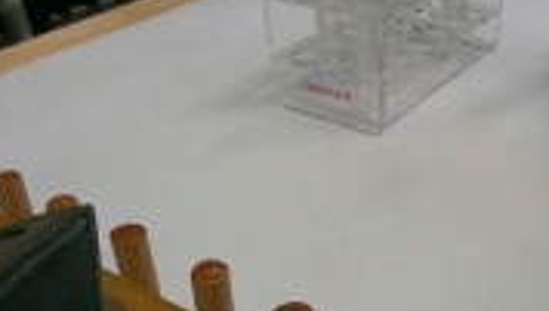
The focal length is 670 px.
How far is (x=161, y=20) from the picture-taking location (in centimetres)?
58.5

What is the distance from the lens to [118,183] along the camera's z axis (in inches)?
14.35

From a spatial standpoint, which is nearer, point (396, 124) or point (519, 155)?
point (519, 155)

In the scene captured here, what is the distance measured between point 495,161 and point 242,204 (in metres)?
0.135

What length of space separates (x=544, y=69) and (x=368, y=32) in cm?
15.6

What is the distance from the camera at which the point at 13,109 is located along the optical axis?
454 millimetres

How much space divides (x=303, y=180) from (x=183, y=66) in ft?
0.598

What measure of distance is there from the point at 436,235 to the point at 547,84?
0.599 feet

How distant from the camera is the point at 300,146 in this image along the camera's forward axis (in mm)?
382

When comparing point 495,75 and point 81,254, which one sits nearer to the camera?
point 81,254

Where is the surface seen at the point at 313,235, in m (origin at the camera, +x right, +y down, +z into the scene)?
(0.019, 0.037, 0.308)

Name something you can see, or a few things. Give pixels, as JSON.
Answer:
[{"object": "clear rack", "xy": [396, 23]}]

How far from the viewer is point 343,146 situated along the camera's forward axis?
1.240 ft

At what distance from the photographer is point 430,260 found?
0.283 metres

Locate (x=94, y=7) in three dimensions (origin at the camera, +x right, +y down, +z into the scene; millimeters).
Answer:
(-644, -535, 2613)

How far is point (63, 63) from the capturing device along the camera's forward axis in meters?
0.515

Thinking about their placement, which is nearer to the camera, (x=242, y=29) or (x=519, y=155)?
(x=519, y=155)

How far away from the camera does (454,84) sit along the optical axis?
1.429 feet
